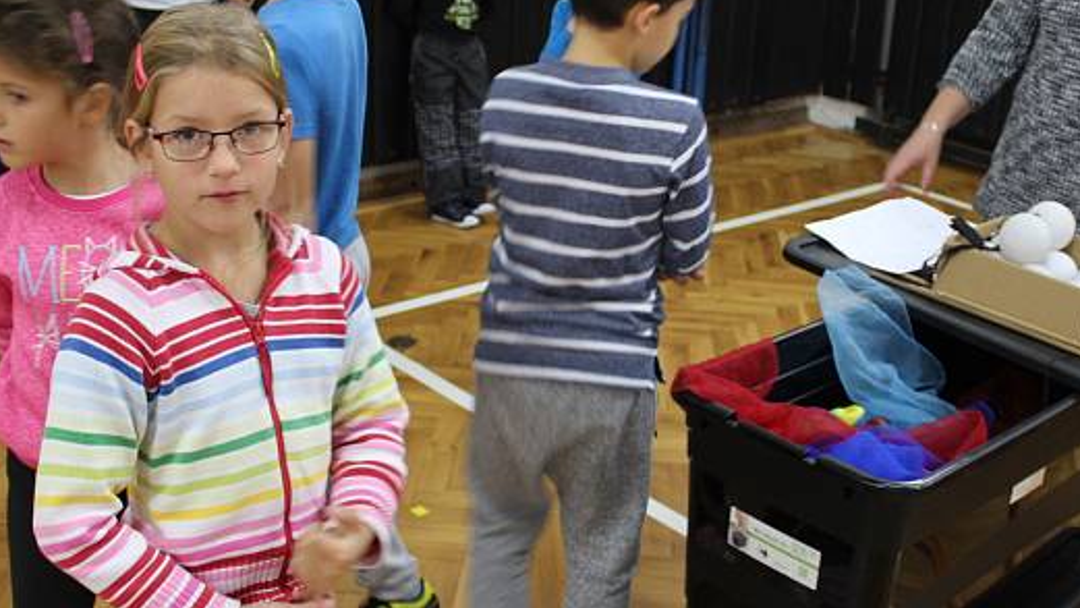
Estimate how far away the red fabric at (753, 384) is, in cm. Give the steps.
Endpoints: (692, 364), (849, 434)
True size ≈ 24.7 cm
Size in pixels = sqrt((849 - 692)^2 + (434 - 364)^2) = 172 px
Focal length ≈ 1340 px
Depth = focal length * true size / size in pixels = 1340 * 24.7 / 172 = 192.4 cm
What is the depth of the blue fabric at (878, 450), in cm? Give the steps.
Endpoints: (817, 450), (939, 463)
True size ≈ 16.5 cm
Size in pixels = sqrt((939 - 817)^2 + (463 - 450)^2) = 123 px
Depth = focal length * true size / size in pixels = 1340 * 16.5 / 123 = 179.8 cm
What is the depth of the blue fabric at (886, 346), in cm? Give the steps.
Endpoints: (836, 267), (916, 427)
True size ≈ 27.4 cm
Size in pixels = sqrt((916 - 836)^2 + (427 - 267)^2) = 179 px
Depth = focal length * true size / size in pixels = 1340 * 27.4 / 179 = 205.1 cm
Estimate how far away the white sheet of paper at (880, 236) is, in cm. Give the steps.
Endpoints: (805, 226), (954, 235)
True size ≈ 24.7 cm
Size in pixels = sqrt((954 - 805)^2 + (235 - 226)^2) = 149 px
Depth = focal length * true size / size in pixels = 1340 * 24.7 / 149 = 222.1 cm
